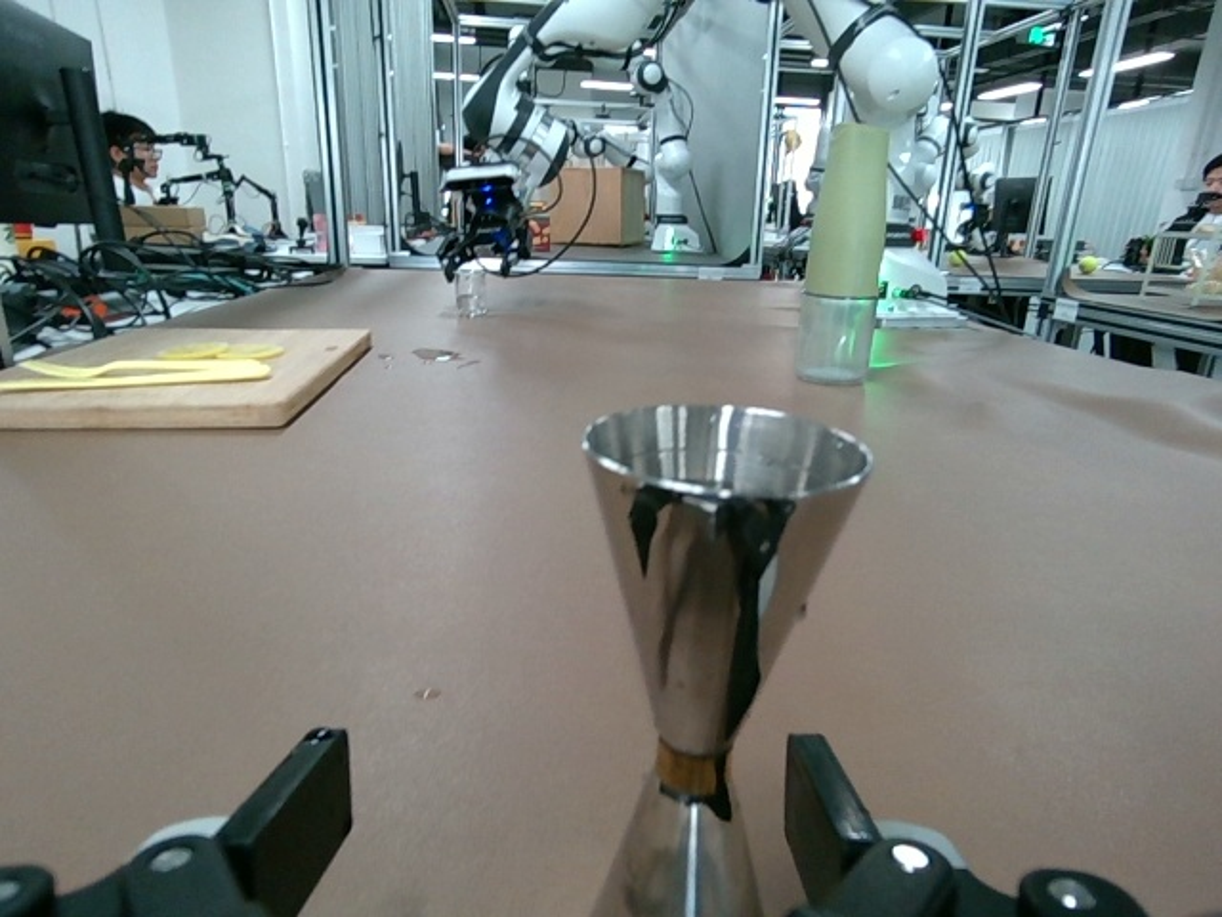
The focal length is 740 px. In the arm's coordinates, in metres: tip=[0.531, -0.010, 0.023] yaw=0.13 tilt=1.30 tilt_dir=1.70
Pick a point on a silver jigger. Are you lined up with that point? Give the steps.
Silver jigger: at (722, 501)
Where the gripper would land if lowered vertically: (573, 869)
Error right in the picture ≈ 0.022 m
Error up in the picture ≈ -0.046 m, ignoring height (the point only appears above the landing spot because of the viewpoint)
Picture right, in the arm's axes = (cos(yaw), sin(yaw)) = (cos(0.13), sin(0.13)) = (0.992, 0.130)
Picture up, in the arm's axes = (-sin(yaw), cos(yaw)) = (-0.130, 0.992)
Move = error right × picture right + error up × picture up = 0.022 × (0.992, 0.130) + (-0.046) × (-0.130, 0.992) = (0.028, -0.043) m
Goal = tip + move = (0.531, -0.010) + (0.028, -0.043) = (0.559, -0.053) m
Distance to move = √(0.028² + (-0.043)²) = 0.051 m
Lined up (within 0.02 m)? 0.051 ≥ 0.02, so no
